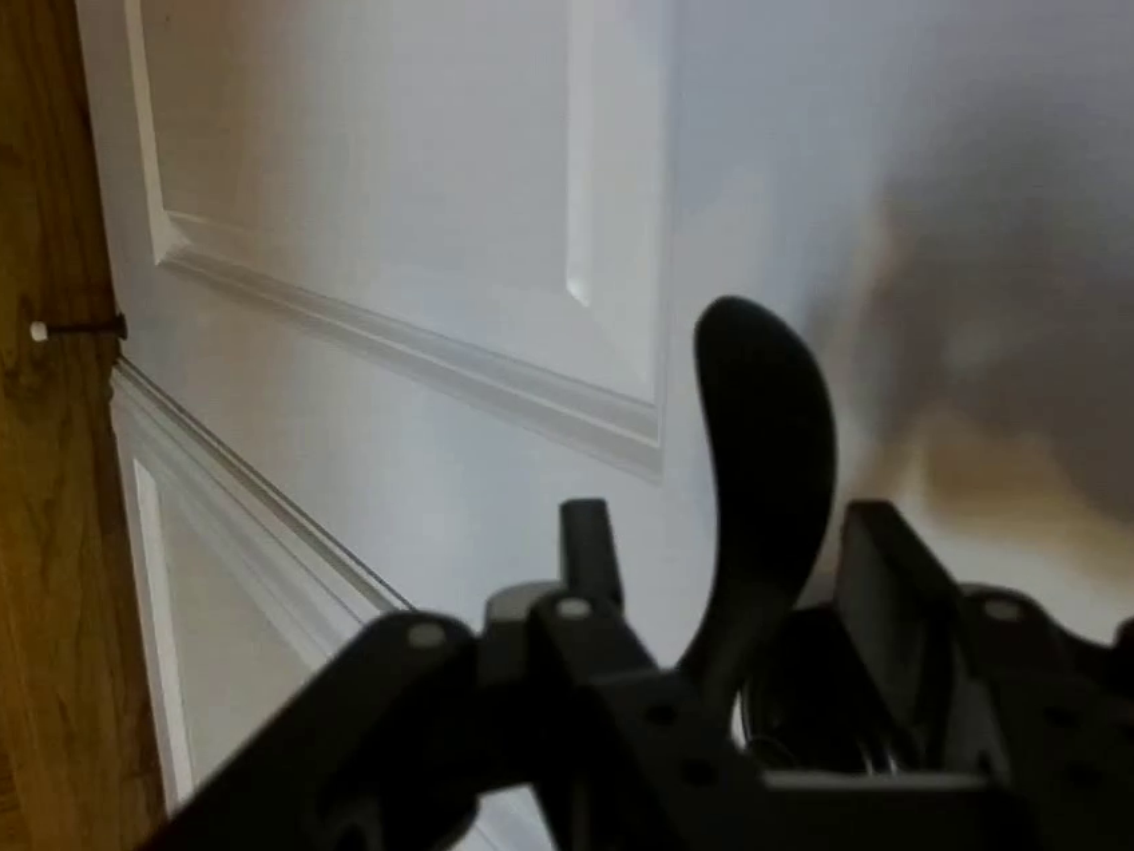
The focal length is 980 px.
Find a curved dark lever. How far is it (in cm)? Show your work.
Pixel: (761, 383)
Opposite edges: (752, 653), (770, 312)
Span in pixels = sqrt((770 - 752)^2 + (653 - 312)^2) = 341 px
Actual span: about 5.7 cm
Depth = focal length * actual span / span in pixels = 980 * 5.7 / 341 = 16.4 cm
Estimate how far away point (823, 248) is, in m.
0.21
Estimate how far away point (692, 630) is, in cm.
26.9
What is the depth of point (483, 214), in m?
0.34
